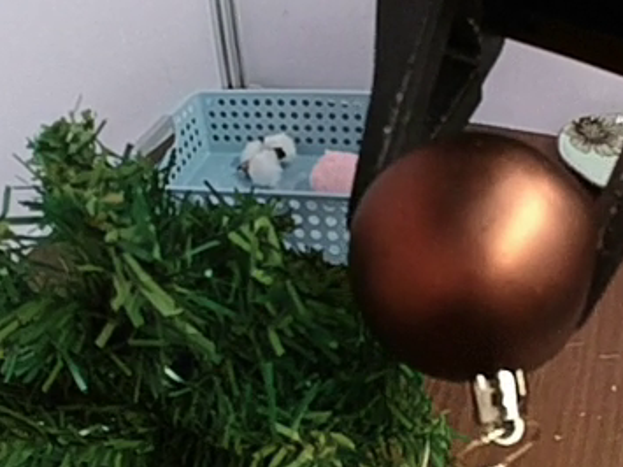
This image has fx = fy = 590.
| the spot at pixel (174,23) z-depth | 79.0 centimeters |
| deeper of the spot at pixel (441,392) and the spot at pixel (285,420) | the spot at pixel (441,392) |
| the spot at pixel (383,274) z-depth | 9.7 centimeters |
| measured depth of the spot at pixel (251,432) | 13.4 centimeters |
| spatial distance the spot at pixel (251,432) to the spot at pixel (218,309) | 3.0 centimeters |
| more distant: the spot at pixel (558,320) or the spot at pixel (218,309) | the spot at pixel (218,309) |
